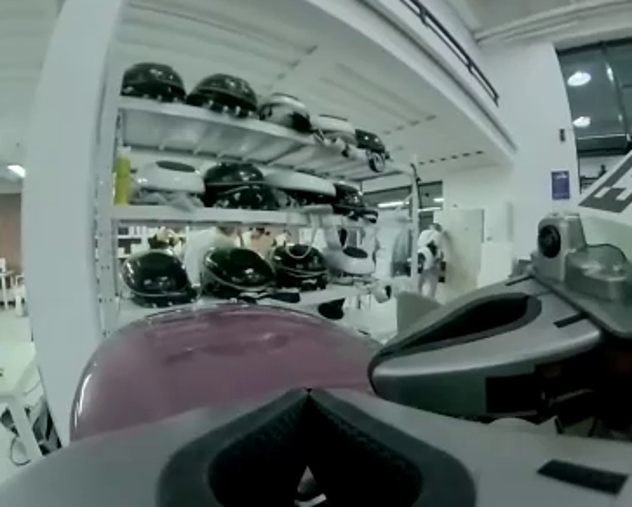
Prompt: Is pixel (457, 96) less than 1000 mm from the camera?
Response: Nope

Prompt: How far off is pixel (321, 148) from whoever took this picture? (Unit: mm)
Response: 1385

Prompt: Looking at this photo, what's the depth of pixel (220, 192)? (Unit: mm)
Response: 1102

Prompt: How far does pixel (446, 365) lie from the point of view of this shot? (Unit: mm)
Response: 104

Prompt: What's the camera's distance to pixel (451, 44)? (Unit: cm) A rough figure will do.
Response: 269

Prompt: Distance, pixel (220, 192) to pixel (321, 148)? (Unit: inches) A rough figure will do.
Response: 24

